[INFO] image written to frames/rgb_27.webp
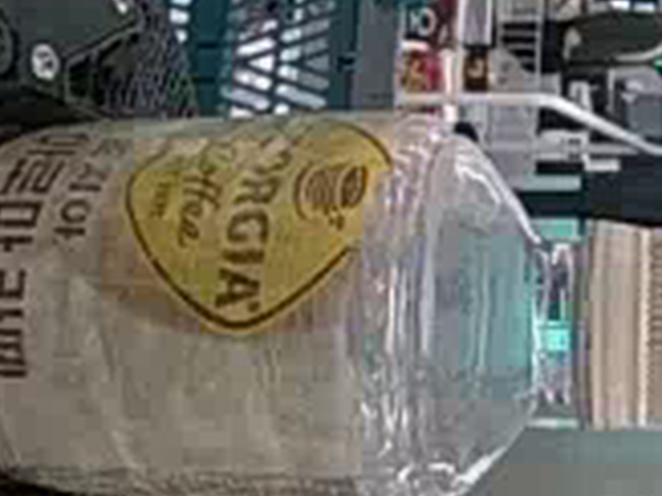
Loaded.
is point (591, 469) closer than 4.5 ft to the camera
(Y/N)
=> N.
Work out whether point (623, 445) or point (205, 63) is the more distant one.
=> Point (623, 445).
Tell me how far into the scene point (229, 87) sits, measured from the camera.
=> 2.0 ft.
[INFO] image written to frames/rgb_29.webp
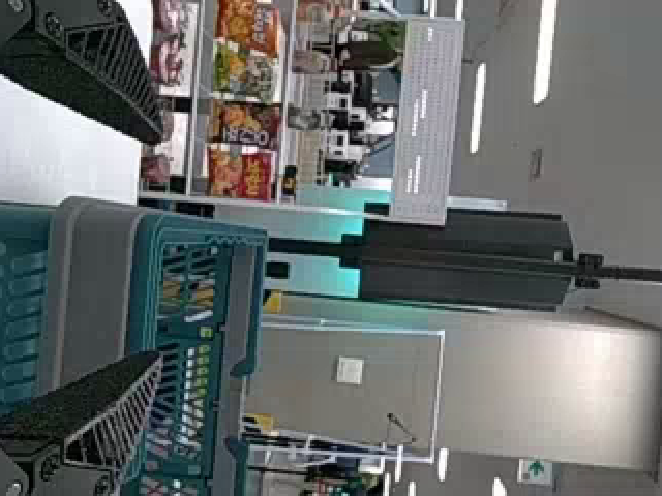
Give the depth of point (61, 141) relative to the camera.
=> 1.7 ft.
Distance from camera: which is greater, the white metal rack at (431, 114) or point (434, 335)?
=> Point (434, 335).
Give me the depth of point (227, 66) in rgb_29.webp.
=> 4.8 ft.
